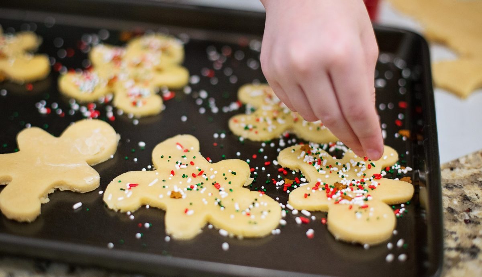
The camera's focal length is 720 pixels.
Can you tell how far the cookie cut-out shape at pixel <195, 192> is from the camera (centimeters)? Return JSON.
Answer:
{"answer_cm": 38.0}
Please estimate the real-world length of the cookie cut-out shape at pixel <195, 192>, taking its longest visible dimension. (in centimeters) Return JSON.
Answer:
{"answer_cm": 8.8}
